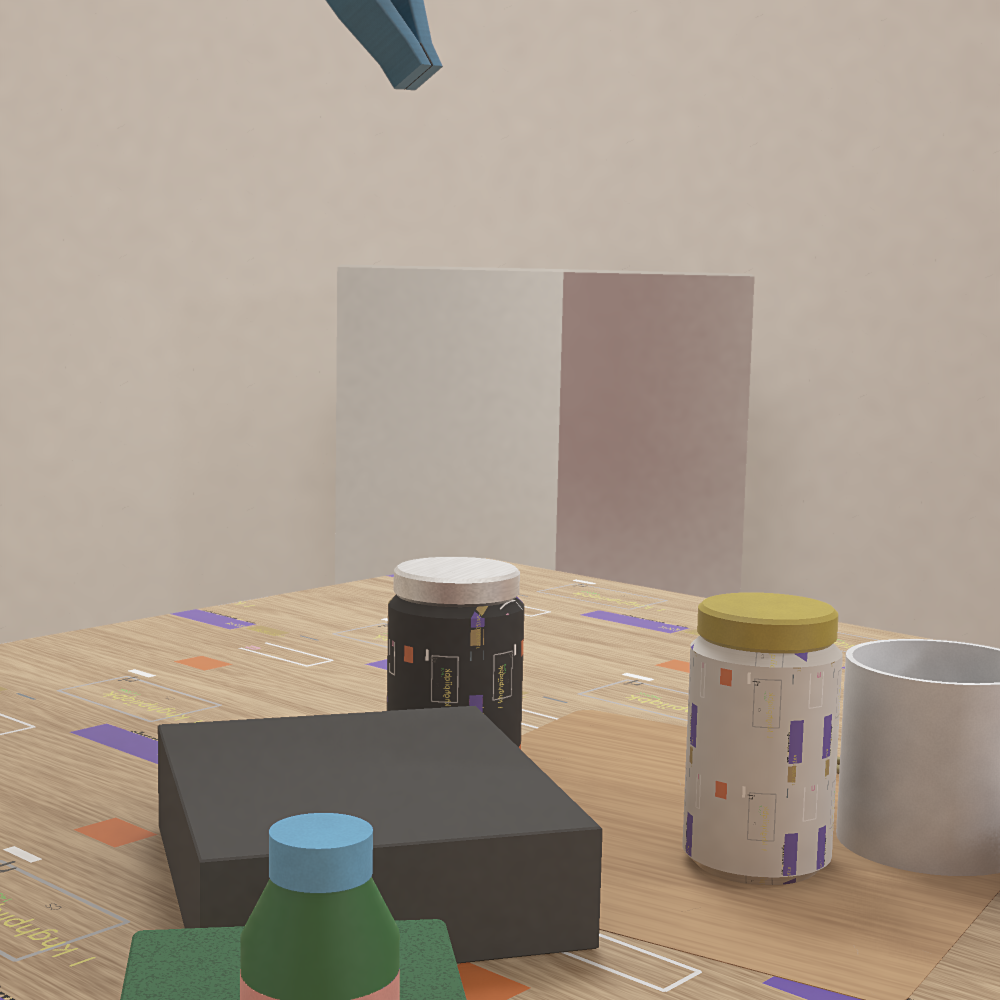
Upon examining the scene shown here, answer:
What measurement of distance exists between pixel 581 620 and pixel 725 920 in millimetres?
575

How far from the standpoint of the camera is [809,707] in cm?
68.8

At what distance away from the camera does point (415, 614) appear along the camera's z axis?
0.83 m

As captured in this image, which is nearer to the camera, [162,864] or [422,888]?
[422,888]

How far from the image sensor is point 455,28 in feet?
10.18

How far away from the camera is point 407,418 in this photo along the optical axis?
248.1 centimetres

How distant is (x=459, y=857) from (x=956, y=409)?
2854mm

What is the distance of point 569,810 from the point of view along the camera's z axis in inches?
25.31

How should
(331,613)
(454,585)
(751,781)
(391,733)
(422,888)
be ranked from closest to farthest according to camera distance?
(422,888), (751,781), (391,733), (454,585), (331,613)

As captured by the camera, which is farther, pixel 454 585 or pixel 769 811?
pixel 454 585

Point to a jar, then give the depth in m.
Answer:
(457,638), 0.824 m

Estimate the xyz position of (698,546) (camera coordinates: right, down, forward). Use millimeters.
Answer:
(320, 75, 2577)

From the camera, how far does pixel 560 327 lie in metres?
2.26

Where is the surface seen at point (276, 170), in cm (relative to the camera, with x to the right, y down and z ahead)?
(-43.6, -64.3, 311.7)

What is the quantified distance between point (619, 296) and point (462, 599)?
1577 mm

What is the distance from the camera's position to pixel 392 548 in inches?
99.59

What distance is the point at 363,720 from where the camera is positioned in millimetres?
764

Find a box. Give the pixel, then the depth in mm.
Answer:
(423, 809), 640 mm

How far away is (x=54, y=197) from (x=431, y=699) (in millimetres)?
2509
